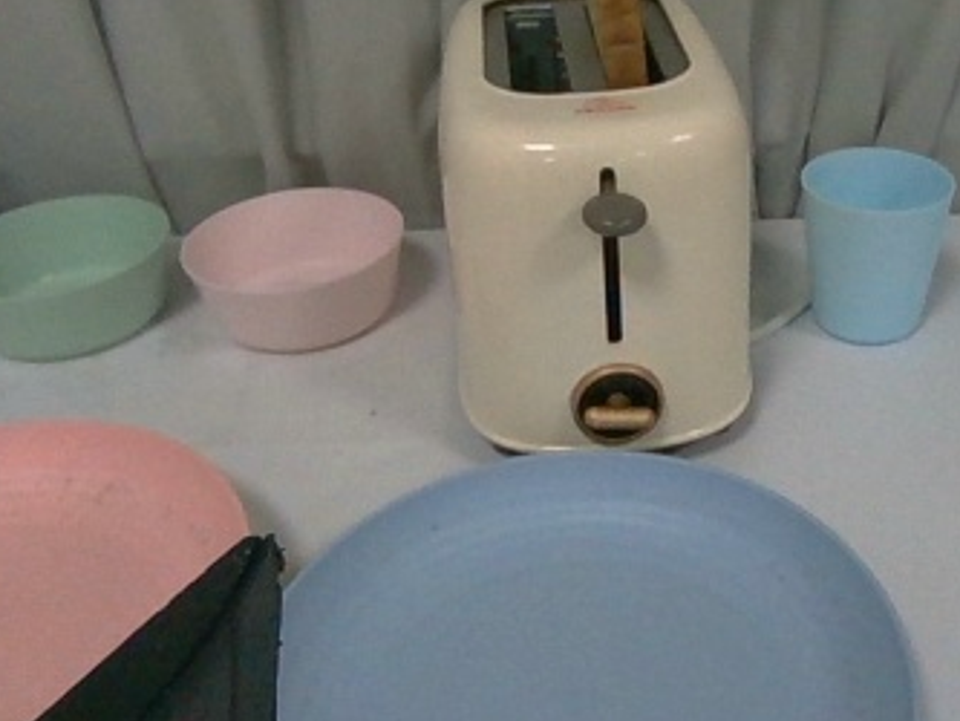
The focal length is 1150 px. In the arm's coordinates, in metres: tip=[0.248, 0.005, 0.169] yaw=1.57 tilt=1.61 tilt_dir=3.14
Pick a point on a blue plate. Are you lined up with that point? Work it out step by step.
Blue plate: pixel (598, 690)
Going straight down, the gripper lands: below the image
Error right in the image ≈ -0.019 m
Error up in the image ≈ 0.209 m
Image right, in the arm's axes = (cos(yaw), sin(yaw)) = (cos(1.57), sin(1.57)) = (0.001, 1.000)
Image up, in the arm's axes = (-sin(yaw), cos(yaw)) = (-1.000, 0.001)
Move = error right × image right + error up × image up = -0.019 × (0.001, 1.000) + 0.209 × (-1.000, 0.001) = (-0.209, -0.019) m
Goal = tip + move = (0.248, 0.005) + (-0.209, -0.019) = (0.039, -0.014) m
Length of the move = √((-0.209)² + (-0.019)²) = 0.210 m
Lined up (within 0.02 m)? 0.210 ≥ 0.02, so no
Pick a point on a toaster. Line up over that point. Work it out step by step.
Toaster: pixel (592, 197)
Going straight down, the gripper lands: below the image
Error right in the image ≈ -0.018 m
Error up in the image ≈ 0.330 m
Image right, in the arm's axes = (cos(yaw), sin(yaw)) = (cos(1.57), sin(1.57)) = (0.001, 1.000)
Image up, in the arm's axes = (-sin(yaw), cos(yaw)) = (-1.000, 0.001)
Move = error right × image right + error up × image up = -0.018 × (0.001, 1.000) + 0.330 × (-1.000, 0.001) = (-0.330, -0.018) m
Goal = tip + move = (0.248, 0.005) + (-0.330, -0.018) = (-0.082, -0.013) m
Length of the move = √((-0.330)² + (-0.018)²) = 0.330 m
Lined up before the move (within 0.02 m)? 0.330 ≥ 0.02, so no
